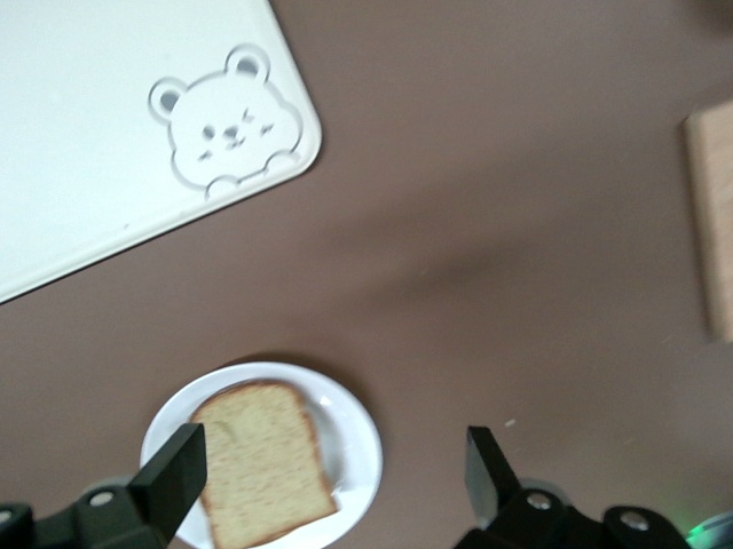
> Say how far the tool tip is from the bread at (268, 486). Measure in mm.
About 282 mm.
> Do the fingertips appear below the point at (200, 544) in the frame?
No.
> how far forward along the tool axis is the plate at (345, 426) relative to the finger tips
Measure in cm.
About 25.3 cm, forward only.
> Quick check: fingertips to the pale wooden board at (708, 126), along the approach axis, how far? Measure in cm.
25.5 cm along the approach axis.
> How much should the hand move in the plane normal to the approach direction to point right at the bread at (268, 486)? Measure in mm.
Move 78 mm to the left and 158 mm down.
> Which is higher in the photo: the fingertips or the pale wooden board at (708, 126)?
In the photo, the pale wooden board at (708, 126) appears higher than the fingertips.
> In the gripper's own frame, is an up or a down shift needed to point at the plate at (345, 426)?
To aim directly at the plate at (345, 426), the end effector must shift, in its own frame, down.
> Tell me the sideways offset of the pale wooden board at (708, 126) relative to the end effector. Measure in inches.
Close to 12.7 in to the right.
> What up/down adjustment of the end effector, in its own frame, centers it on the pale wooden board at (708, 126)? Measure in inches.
You'd move 6.6 in up.
